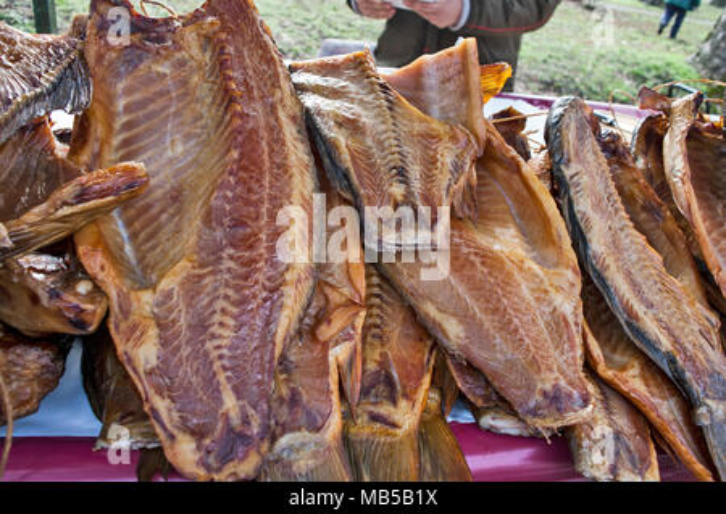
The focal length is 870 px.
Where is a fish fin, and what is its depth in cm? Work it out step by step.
Position in the image: (439, 447)
Endpoints: (429, 390), (449, 480)
Span in the image = sqrt((449 - 429)^2 + (480 - 390)^2) = 92 px
Actual span ≈ 8.6 cm
Depth = focal length * actual span / span in the image = 870 * 8.6 / 92 = 81.3 cm
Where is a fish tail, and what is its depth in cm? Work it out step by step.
Position in the image: (305, 460)
Endpoints: (265, 461), (347, 460)
Span in the image = sqrt((347 - 265)^2 + (461 - 460)^2) = 82 px
Actual span ≈ 7.1 cm
Depth = focal length * actual span / span in the image = 870 * 7.1 / 82 = 75.3 cm
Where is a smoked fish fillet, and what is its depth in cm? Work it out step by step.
Position in the image: (502, 269)
Endpoints: (447, 50), (544, 427)
Span in the image = sqrt((544 - 447)^2 + (427 - 50)^2) = 389 px
Actual span ≈ 38.3 cm
Depth = focal length * actual span / span in the image = 870 * 38.3 / 389 = 85.7 cm
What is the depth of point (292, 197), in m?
0.803
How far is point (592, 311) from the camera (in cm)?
93.7
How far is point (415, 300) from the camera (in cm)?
84.4
